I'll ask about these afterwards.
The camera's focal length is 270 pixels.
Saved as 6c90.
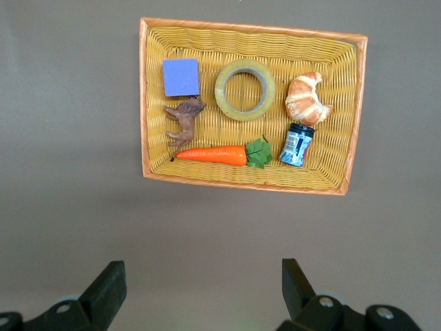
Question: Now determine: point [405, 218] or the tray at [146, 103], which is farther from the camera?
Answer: point [405, 218]

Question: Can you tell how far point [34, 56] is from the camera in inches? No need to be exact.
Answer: roughly 21in

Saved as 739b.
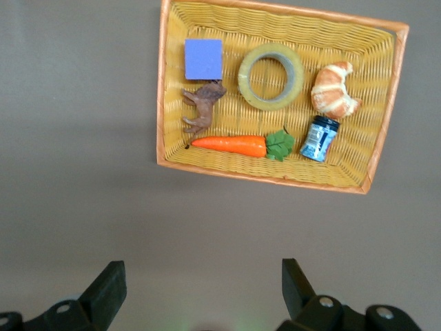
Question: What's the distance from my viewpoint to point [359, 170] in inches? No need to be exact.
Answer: roughly 19in

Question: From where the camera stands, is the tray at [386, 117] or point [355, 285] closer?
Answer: the tray at [386, 117]

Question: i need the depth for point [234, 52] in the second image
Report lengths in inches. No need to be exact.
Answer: roughly 19in

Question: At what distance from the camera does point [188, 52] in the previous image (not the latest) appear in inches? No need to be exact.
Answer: roughly 20in

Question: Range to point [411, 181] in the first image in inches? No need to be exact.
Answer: roughly 22in

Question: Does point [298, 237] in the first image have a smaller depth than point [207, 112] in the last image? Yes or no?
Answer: no

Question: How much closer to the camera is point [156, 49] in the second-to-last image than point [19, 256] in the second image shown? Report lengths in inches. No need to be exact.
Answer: 5in

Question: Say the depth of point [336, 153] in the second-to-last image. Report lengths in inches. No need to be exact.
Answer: roughly 20in

